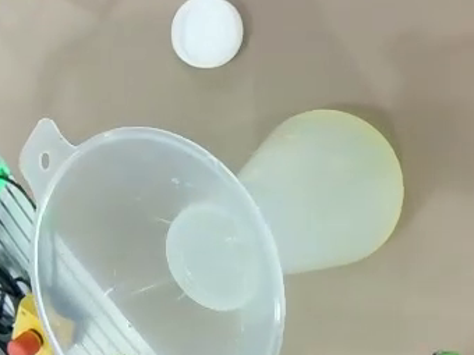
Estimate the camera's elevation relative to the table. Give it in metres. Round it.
Roughly 0.33 m.
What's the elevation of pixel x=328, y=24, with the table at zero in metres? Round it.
Roughly 0.00 m.
